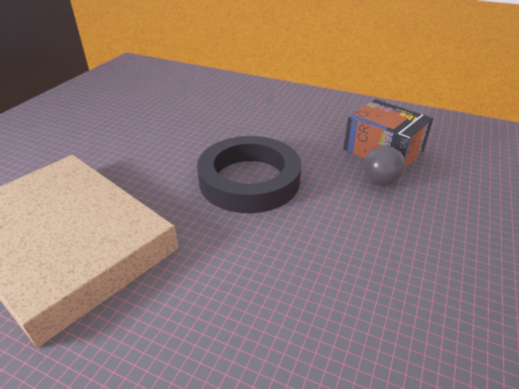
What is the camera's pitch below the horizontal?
39 degrees.

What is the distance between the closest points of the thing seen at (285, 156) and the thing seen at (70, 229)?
6.4 centimetres.

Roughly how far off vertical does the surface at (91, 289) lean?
0 degrees.

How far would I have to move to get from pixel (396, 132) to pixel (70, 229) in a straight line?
33.7 centimetres.

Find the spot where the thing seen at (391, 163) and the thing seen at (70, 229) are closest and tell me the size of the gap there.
20.8 centimetres.

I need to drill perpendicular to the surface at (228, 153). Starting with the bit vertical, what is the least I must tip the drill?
90 degrees.

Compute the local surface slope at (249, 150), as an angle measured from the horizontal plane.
90 degrees.

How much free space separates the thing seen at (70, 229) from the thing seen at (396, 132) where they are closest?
24.2 centimetres.

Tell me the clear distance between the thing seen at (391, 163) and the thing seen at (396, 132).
0.7 centimetres.

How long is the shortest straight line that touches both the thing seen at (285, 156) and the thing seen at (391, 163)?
6.7 centimetres.

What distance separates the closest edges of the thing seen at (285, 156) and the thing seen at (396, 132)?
7.4 centimetres.

